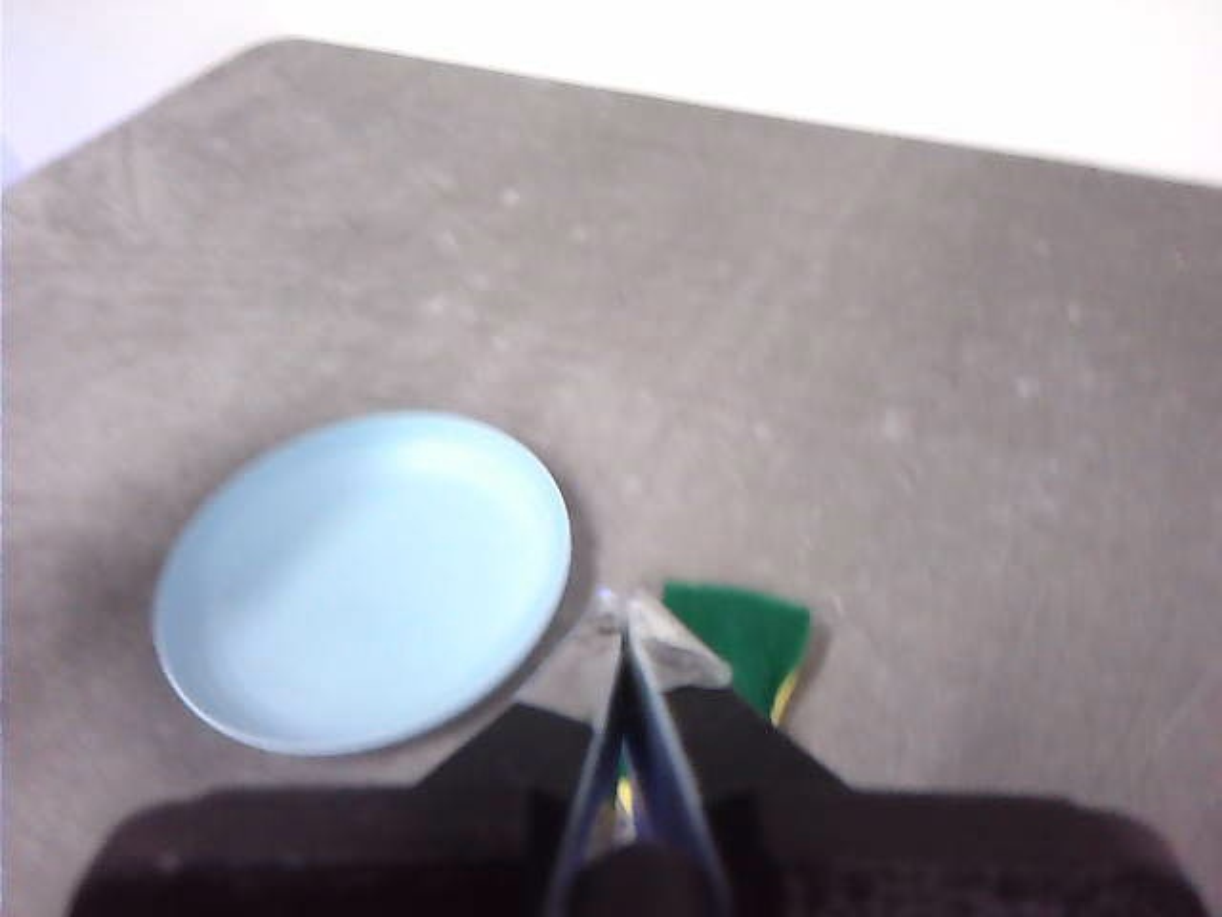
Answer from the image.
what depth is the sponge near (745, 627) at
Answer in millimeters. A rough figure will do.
377

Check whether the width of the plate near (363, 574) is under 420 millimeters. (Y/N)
Y

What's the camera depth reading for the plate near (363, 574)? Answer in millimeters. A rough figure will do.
442

